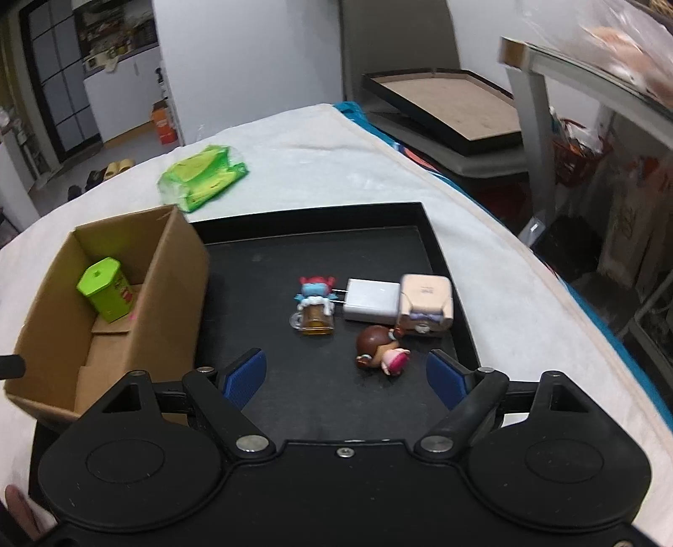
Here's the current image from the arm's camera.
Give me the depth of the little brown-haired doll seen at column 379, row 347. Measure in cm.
That's 23.4 centimetres.
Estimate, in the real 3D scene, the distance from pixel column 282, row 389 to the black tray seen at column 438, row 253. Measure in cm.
My estimate is 18.6 centimetres.
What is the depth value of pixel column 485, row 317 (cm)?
Pixel column 485, row 317 sits about 26.8 centimetres away.
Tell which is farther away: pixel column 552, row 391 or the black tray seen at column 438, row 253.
My answer is the black tray seen at column 438, row 253.
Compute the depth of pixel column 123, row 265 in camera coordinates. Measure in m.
0.279 metres or so.
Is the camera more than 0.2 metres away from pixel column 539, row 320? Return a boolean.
true
